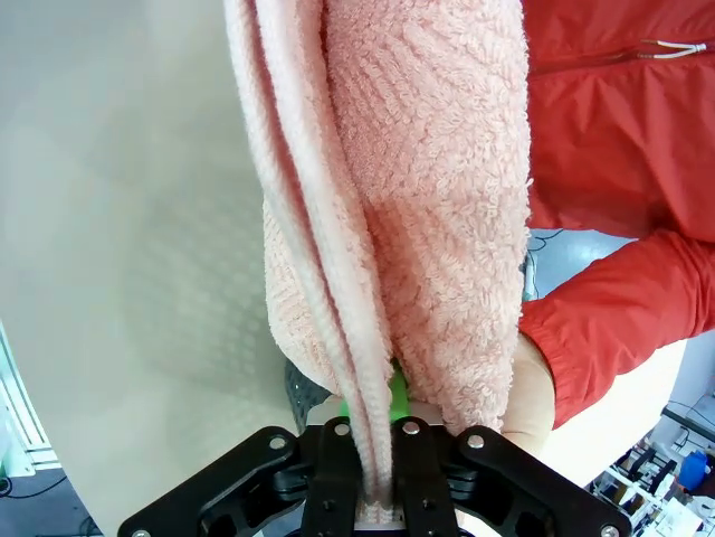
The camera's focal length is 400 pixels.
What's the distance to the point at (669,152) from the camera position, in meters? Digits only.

0.27

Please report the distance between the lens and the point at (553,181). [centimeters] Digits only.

40

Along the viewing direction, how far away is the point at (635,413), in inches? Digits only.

44

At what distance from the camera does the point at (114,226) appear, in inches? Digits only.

15

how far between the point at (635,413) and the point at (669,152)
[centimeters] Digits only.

125

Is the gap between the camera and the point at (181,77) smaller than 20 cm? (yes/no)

no

